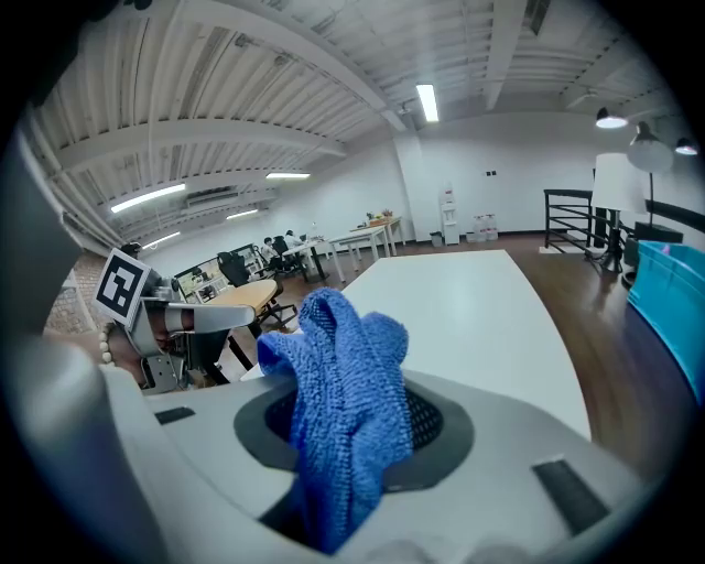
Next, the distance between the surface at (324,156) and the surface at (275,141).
7.1ft.
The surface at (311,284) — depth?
11.2ft.
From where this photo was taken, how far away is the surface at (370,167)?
12.2ft.
